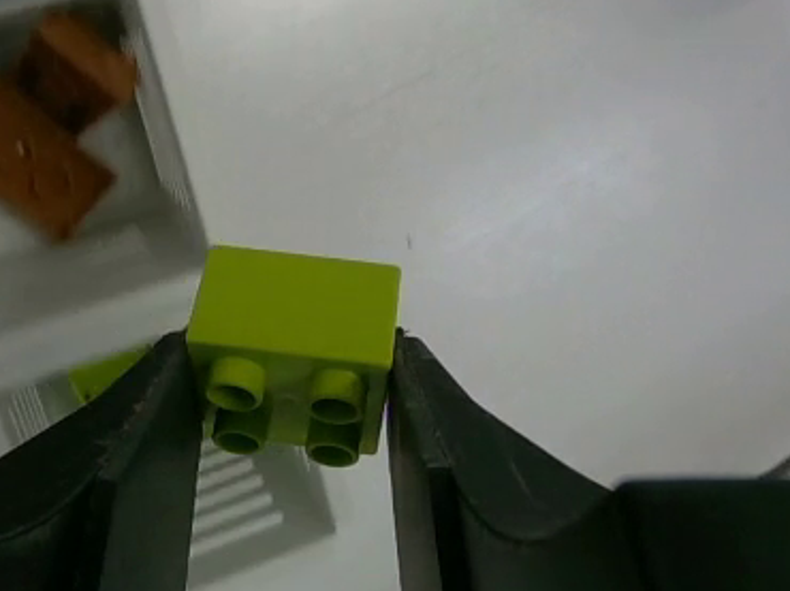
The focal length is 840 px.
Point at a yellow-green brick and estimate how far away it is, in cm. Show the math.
Location: (289, 333)
Edges: (187, 345), (389, 368)
Size in the image = sqrt((389 - 187)**2 + (368 - 345)**2) = 203 px
Physical size ~ 3.1 cm
Depth = focal length * physical size / size in the image = 840 * 3.1 / 203 = 12.8 cm
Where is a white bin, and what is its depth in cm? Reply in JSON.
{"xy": [127, 265], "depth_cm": 24.1}
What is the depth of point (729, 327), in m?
0.40
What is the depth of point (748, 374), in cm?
41.2
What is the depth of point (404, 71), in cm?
32.9
